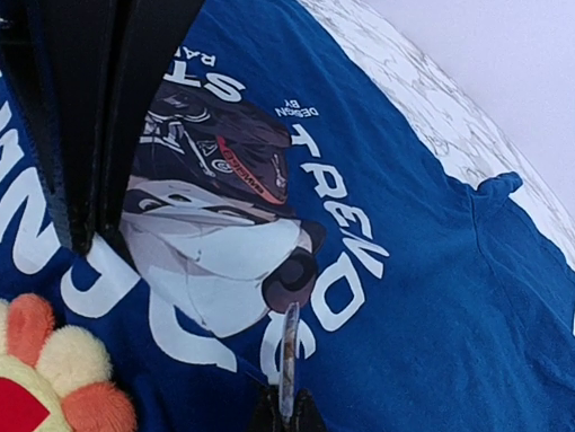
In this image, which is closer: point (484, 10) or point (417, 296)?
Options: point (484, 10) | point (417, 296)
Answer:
point (417, 296)
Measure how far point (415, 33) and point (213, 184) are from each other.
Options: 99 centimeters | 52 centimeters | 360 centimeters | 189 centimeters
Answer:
52 centimeters
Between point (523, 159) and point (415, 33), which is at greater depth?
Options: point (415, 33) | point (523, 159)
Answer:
point (415, 33)
